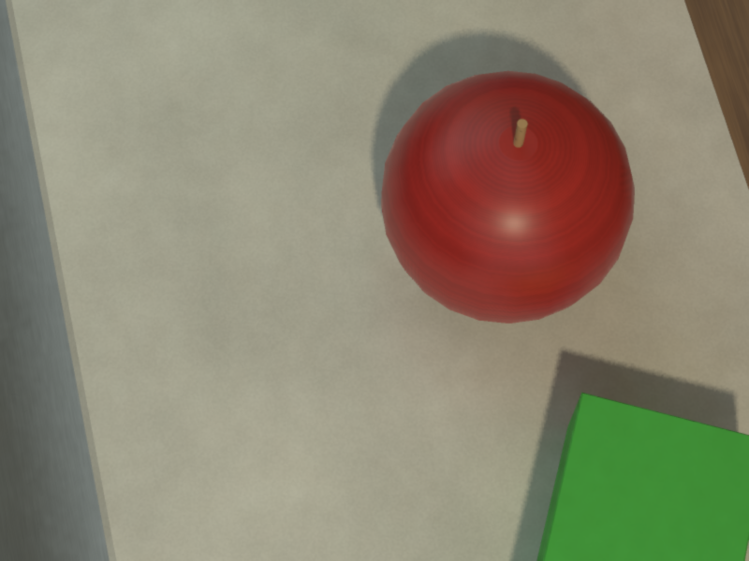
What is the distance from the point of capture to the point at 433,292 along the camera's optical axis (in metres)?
0.43

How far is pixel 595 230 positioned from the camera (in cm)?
41.6

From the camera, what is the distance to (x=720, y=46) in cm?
47.8

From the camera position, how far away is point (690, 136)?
48.4 cm

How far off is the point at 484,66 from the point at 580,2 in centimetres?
3.7

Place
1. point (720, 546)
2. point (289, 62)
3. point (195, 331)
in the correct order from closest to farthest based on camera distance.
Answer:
point (720, 546)
point (195, 331)
point (289, 62)

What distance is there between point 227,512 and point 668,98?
0.18 metres

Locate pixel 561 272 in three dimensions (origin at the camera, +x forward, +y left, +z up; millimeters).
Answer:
(417, -47, 2)

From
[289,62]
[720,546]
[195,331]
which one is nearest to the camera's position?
[720,546]

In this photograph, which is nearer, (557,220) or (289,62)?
(557,220)

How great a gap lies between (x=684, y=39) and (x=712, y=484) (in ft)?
0.49

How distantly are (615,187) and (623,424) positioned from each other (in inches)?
2.37

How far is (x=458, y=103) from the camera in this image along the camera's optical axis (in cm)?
42.2

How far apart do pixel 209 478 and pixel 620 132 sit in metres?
0.16

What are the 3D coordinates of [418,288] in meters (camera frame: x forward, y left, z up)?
(0.464, -0.012, -0.002)

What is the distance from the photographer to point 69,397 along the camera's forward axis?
4.625ft

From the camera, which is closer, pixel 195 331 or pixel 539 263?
pixel 539 263

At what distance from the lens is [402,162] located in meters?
0.42

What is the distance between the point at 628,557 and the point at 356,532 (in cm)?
7.4

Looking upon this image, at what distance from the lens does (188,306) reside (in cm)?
46.1

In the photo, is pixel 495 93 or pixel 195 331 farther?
pixel 195 331

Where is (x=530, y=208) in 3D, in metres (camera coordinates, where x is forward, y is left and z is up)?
(0.409, -0.039, 0.018)

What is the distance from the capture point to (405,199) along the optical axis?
1.384ft
